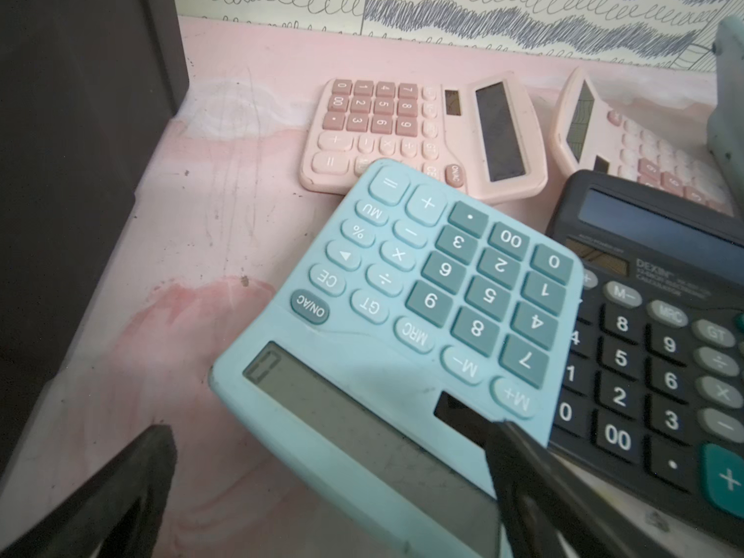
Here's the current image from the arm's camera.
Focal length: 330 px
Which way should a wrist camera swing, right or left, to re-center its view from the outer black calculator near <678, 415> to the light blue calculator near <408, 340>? left
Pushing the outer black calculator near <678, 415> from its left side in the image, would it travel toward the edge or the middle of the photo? the edge
